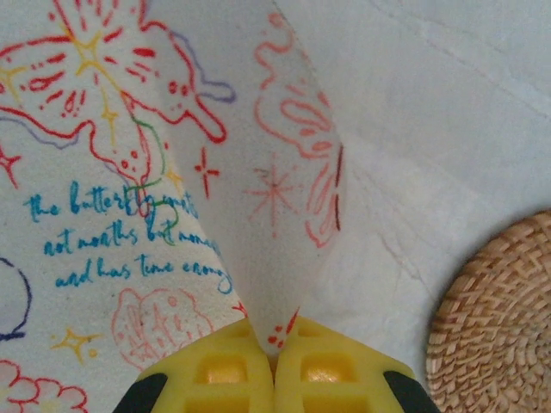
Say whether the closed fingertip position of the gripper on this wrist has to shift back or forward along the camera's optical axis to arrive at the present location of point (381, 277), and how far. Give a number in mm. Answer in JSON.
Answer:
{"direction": "forward", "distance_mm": 24}

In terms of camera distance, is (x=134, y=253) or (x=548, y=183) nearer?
(x=134, y=253)

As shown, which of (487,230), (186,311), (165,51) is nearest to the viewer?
(165,51)

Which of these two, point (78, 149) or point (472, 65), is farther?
point (472, 65)

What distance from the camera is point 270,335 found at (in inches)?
3.22

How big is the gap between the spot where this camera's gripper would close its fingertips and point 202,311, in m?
0.02

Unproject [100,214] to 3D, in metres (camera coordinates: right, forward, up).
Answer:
(-0.045, 0.088, -0.002)

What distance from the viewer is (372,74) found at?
4.00 inches

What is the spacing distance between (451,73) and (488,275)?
0.07 metres

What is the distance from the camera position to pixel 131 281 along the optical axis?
9.4cm

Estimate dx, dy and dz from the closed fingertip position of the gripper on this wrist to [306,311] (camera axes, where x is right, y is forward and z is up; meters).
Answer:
(0.012, 0.022, 0.000)

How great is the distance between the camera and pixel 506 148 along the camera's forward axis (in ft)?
0.38

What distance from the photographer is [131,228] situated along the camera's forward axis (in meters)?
0.09

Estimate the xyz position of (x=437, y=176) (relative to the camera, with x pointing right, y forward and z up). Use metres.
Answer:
(0.056, 0.112, 0.010)

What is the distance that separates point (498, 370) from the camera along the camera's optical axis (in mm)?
129

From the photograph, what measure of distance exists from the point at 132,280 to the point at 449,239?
4.14 inches

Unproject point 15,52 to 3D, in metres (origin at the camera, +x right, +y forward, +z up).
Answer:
(-0.058, 0.077, 0.036)

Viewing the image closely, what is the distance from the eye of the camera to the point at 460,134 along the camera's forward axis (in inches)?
4.35

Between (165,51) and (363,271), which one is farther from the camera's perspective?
(363,271)

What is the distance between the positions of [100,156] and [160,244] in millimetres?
27

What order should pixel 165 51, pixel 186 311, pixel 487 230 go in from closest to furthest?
pixel 165 51
pixel 186 311
pixel 487 230

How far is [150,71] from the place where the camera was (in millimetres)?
77

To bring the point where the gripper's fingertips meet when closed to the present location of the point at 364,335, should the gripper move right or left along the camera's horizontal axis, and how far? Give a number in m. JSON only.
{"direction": "right", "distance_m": 0.033}

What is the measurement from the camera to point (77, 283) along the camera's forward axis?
0.305 ft

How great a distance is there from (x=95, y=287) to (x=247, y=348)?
0.163 ft

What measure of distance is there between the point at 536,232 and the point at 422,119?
0.06m
